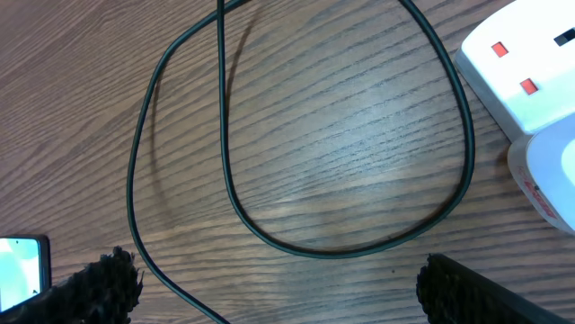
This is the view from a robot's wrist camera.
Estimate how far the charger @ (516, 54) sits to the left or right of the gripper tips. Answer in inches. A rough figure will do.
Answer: Lining my fingers up with the charger @ (516, 54) takes a sideways move of 4 inches right.
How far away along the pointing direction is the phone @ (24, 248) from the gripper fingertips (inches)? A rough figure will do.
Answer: The remaining forward travel before the fingers are even with the phone @ (24, 248) is 6 inches.
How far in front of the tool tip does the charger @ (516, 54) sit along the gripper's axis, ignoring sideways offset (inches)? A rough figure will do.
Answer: Looking down the gripper's axis, the fingertips are behind the charger @ (516, 54) by 3 inches.
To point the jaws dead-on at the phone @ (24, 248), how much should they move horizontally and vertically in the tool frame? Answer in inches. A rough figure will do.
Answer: The sideways and vertical offset from the gripper's axis to the phone @ (24, 248) is 11 inches left and 5 inches down.
